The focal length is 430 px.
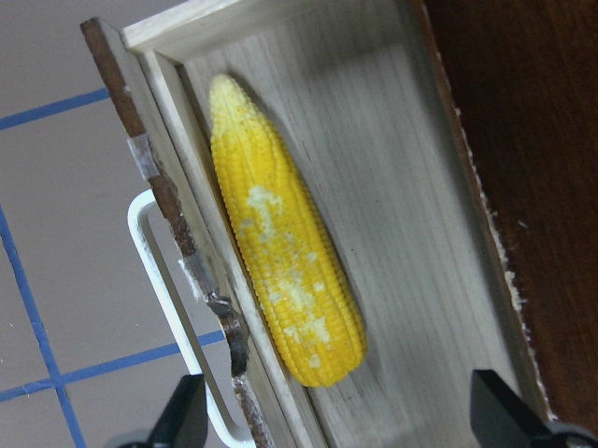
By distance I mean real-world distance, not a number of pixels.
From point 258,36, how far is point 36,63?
245 mm

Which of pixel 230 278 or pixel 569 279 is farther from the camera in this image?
pixel 230 278

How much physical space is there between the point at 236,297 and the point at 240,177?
6.7 centimetres

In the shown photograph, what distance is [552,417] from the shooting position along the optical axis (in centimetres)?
19.3

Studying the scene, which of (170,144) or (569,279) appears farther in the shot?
(170,144)

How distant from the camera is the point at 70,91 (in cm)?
38.8

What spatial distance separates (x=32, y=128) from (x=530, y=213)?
0.407 meters

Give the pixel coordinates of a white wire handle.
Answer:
(172, 309)

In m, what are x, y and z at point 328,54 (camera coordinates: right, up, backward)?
(0.016, 0.104, -0.264)

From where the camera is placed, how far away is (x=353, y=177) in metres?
0.271

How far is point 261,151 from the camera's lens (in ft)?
0.744

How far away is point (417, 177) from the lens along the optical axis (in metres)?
0.270

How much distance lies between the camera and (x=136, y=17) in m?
0.382

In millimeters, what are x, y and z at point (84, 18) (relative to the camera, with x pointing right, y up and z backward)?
(-192, 184, -382)

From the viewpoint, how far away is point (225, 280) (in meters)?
0.231

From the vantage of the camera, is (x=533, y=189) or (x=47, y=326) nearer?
(x=533, y=189)

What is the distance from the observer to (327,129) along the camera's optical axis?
26.8cm

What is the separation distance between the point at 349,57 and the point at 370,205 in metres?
0.091
